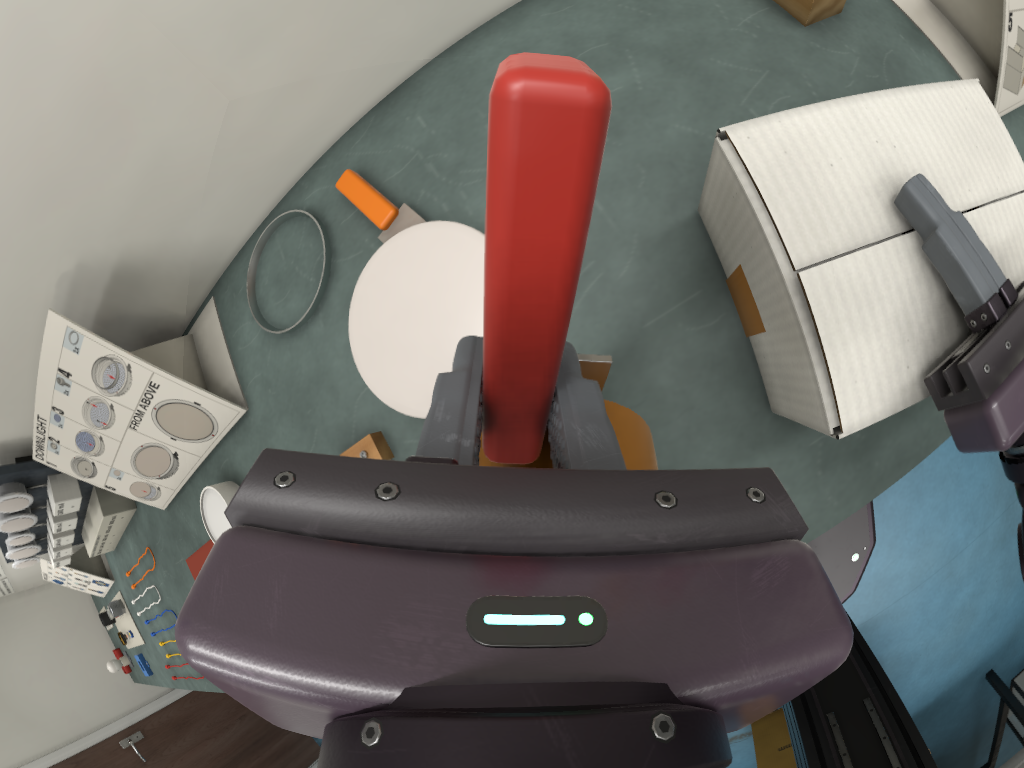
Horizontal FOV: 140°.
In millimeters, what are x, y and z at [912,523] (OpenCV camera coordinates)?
(1222, 426, 808)

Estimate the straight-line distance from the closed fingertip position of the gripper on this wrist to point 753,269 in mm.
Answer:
168

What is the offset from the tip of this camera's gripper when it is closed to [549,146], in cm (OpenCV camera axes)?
(0.5, -3.2, -9.9)

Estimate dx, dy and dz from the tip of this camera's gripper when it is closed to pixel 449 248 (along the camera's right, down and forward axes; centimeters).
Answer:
(-5.2, -10.1, 16.3)

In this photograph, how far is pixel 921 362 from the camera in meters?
0.146

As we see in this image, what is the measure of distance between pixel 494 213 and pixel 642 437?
143 mm

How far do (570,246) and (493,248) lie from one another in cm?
1.6

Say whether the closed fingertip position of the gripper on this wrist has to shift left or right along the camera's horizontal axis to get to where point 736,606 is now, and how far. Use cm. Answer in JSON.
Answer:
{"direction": "right", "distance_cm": 3.3}

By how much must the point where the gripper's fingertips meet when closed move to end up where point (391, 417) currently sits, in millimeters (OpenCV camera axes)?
(-121, 42, 239)

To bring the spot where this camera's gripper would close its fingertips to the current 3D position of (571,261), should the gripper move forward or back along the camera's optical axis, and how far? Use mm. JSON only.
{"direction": "back", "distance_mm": 79}

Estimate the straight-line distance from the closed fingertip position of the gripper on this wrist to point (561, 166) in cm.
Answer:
10.1

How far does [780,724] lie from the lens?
86.7cm

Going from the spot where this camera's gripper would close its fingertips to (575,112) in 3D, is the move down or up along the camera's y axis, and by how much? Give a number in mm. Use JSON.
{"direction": "up", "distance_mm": 36}

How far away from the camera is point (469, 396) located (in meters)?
0.122

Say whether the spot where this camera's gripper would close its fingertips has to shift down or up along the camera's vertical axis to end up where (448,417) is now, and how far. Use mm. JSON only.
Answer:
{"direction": "down", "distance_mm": 18}

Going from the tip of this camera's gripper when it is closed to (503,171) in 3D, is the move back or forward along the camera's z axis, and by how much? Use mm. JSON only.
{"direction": "back", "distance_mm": 95}

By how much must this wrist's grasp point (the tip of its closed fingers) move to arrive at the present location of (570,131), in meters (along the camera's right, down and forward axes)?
(0.009, -0.034, -0.102)

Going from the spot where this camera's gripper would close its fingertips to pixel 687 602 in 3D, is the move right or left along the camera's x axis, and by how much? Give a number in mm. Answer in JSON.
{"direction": "right", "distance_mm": 25}

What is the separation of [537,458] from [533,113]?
13.2cm

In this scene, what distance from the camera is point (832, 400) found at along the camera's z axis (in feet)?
0.561
